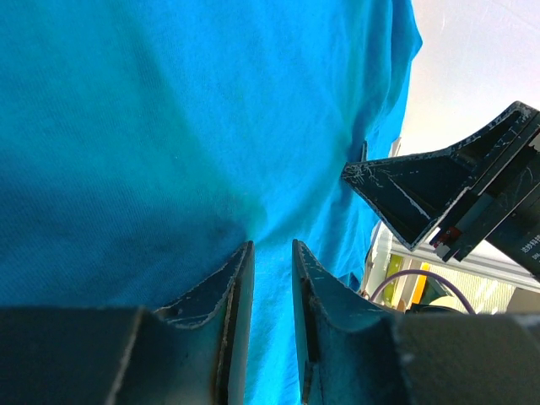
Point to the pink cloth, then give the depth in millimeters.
No pink cloth visible
